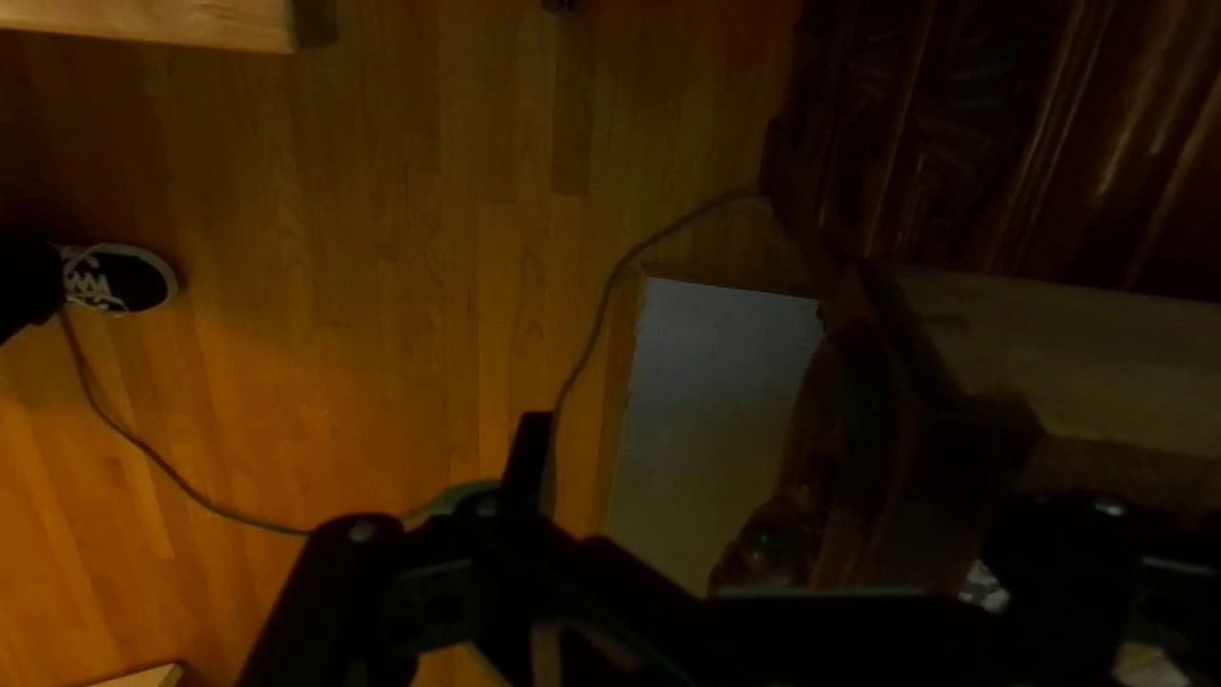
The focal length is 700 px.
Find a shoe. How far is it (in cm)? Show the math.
Location: (120, 280)
Edges: (117, 244), (117, 313)
Apparent span = 313 - 244 = 69 px
Actual span: about 11.7 cm
Distance = focal length * actual span / apparent span = 700 * 11.7 / 69 = 118.7 cm
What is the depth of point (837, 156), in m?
0.553
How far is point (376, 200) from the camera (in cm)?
109.2
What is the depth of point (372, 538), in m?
0.106
